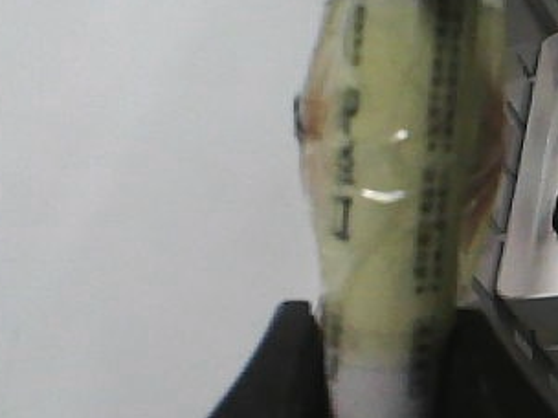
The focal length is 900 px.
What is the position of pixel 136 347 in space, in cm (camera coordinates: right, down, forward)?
(-3.9, 3.8, 26.4)

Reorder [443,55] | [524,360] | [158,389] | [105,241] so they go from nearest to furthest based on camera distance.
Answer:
[443,55] < [158,389] < [105,241] < [524,360]

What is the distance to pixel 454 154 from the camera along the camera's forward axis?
99 millimetres

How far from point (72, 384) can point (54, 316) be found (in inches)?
0.83

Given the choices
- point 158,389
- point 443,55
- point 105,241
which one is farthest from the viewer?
point 105,241

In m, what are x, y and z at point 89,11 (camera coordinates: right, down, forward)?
(-0.069, -0.072, 0.334)

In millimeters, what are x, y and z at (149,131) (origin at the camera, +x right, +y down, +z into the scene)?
(-43, -26, 307)

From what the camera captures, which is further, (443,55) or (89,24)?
(89,24)

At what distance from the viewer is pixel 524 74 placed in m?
0.532

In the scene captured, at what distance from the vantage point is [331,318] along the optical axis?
104mm

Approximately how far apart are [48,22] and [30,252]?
9.4 cm

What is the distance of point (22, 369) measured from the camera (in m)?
0.257

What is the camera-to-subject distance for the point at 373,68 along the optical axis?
9.6cm

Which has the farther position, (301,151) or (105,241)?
(105,241)

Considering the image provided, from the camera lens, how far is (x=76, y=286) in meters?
0.272

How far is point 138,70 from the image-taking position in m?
0.322

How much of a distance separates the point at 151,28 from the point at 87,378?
13.5cm

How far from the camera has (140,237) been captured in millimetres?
284

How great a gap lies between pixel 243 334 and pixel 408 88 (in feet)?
0.597

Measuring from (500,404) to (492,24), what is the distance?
41 millimetres

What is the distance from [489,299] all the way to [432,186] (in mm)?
353

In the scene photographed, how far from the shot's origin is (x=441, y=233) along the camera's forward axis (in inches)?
3.94

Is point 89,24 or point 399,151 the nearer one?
point 399,151
